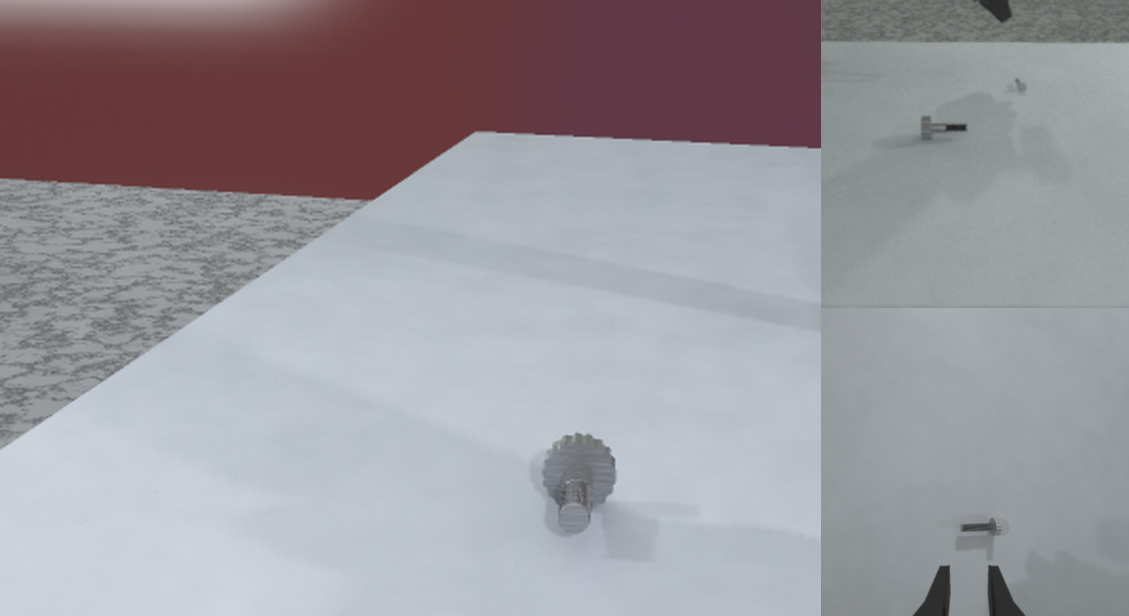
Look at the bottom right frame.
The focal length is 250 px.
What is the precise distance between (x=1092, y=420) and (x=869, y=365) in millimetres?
224

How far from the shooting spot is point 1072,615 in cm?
21.9

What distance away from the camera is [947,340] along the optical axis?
22.4 cm

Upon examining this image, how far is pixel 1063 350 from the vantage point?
27.5 cm

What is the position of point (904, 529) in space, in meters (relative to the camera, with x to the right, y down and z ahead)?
(-0.051, 0.049, 0.181)

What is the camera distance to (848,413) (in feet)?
0.597

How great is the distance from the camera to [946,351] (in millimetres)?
221

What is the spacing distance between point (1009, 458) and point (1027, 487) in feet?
0.101

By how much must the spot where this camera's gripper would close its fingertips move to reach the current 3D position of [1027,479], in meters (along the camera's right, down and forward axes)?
(0.050, -0.031, 0.128)

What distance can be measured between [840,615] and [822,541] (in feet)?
0.158

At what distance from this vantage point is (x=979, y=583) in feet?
0.636

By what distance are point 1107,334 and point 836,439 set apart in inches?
12.70

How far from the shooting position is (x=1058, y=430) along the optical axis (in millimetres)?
251

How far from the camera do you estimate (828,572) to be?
0.160 metres

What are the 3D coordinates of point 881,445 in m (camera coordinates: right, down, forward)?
(-0.070, -0.012, 0.186)

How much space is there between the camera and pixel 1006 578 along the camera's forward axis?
0.665 ft

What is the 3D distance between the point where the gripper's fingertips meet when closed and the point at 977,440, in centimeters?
13.4

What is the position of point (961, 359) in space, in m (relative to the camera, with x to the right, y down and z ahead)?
(-0.012, -0.092, 0.225)

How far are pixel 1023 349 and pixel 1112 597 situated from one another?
25.4 centimetres

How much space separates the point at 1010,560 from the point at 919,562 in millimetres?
75
